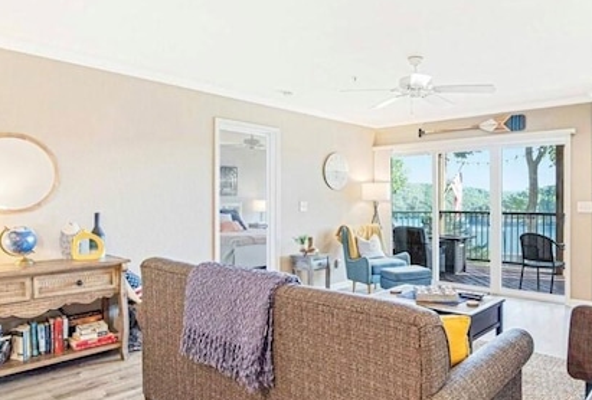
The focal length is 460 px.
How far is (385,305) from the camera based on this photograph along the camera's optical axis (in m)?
1.59

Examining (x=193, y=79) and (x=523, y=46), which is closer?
(x=523, y=46)

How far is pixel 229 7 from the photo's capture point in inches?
113

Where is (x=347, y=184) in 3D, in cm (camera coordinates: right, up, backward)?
(77, 22, -654)

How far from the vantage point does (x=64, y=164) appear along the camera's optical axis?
12.9 ft

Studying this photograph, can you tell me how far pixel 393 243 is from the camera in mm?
6834

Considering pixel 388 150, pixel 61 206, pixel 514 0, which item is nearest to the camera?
pixel 514 0

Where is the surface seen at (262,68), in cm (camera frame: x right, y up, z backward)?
(-28, 118, -413)

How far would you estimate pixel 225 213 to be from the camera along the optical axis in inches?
301

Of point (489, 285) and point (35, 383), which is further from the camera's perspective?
point (489, 285)

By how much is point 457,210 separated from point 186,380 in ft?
15.3

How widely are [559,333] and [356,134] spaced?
380 cm

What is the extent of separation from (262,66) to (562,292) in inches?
170

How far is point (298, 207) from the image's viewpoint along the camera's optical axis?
587 cm

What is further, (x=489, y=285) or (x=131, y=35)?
(x=489, y=285)

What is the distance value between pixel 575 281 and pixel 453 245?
65.6 inches

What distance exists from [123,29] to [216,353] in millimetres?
2363

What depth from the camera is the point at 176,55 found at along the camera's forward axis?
3.87m

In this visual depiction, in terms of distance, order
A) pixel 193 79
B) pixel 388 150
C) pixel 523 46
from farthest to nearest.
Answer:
pixel 388 150 → pixel 193 79 → pixel 523 46

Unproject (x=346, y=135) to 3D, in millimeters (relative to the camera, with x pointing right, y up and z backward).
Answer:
(745, 923, -6493)

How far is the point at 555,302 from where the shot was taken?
507cm

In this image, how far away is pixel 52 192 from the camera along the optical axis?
3.86m

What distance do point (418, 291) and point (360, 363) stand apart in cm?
211
